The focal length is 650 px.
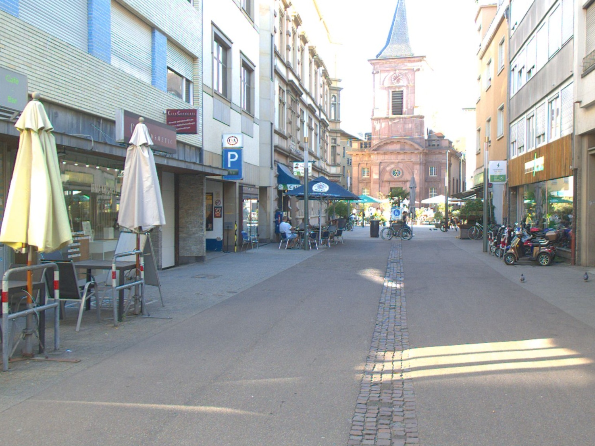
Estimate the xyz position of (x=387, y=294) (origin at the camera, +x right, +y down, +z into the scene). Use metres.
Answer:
(1.88, 1.42, 13.50)

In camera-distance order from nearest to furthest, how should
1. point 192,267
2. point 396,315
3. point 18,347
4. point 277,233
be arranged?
point 18,347
point 396,315
point 192,267
point 277,233

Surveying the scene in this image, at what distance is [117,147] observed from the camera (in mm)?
12314

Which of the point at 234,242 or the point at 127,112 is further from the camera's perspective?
the point at 234,242

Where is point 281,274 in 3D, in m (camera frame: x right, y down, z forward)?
(-0.40, 1.25, 16.69)

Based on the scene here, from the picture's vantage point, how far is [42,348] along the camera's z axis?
7501 mm

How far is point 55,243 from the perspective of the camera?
7.00m

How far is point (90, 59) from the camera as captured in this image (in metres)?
12.9

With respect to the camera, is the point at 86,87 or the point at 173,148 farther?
the point at 173,148

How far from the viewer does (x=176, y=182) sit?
20142 mm

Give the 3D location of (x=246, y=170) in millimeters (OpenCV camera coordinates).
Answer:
(-2032, -1999, 26227)

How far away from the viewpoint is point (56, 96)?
1163 cm

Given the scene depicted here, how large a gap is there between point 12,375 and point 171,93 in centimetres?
1307

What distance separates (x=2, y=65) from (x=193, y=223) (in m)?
10.4

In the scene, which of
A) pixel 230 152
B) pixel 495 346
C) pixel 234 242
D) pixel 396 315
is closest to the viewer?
pixel 495 346

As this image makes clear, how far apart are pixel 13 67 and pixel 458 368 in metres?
8.01

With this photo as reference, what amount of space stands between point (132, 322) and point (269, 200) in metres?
21.7

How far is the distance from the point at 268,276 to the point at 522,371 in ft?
33.5

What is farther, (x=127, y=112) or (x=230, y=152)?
(x=230, y=152)

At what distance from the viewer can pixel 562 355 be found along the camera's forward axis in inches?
280

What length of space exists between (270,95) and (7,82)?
2079 centimetres

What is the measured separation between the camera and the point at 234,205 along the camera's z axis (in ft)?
81.6

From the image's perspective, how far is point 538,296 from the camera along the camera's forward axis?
12.4m
